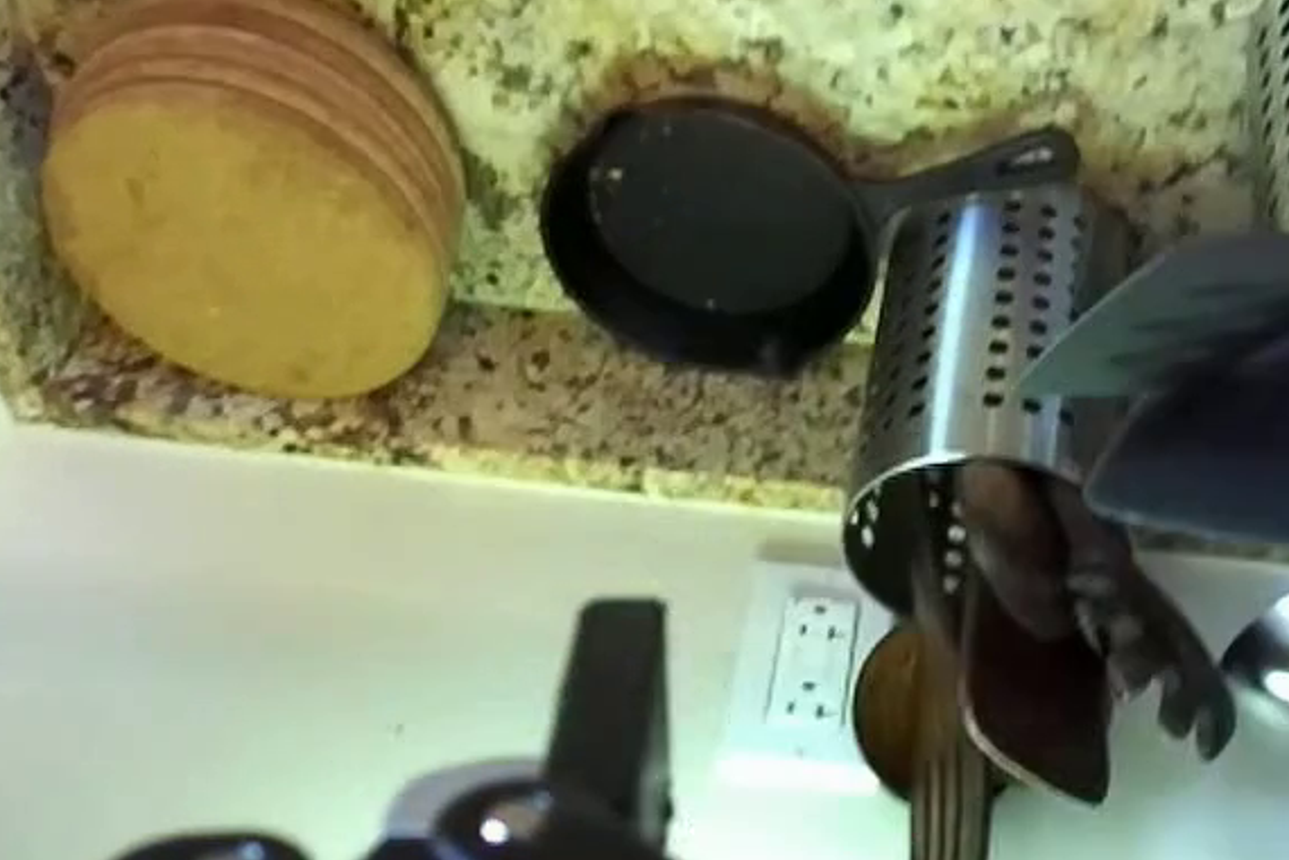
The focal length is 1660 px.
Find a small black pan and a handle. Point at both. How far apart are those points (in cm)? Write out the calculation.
Small black pan: at (706, 216), depth ≈ 78.4 cm
Handle: at (1039, 159), depth ≈ 72.1 cm
Offset across the image ≈ 14.9 cm
Depth offset = 78.4 − 72.1 = 6.3 cm
Straight-line distance = √(offset across the image² + depth offset²) = √(14.9² + 6.3²) = 16.2 cm
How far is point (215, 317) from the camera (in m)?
0.782
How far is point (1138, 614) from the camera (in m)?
0.558
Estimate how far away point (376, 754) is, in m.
0.717
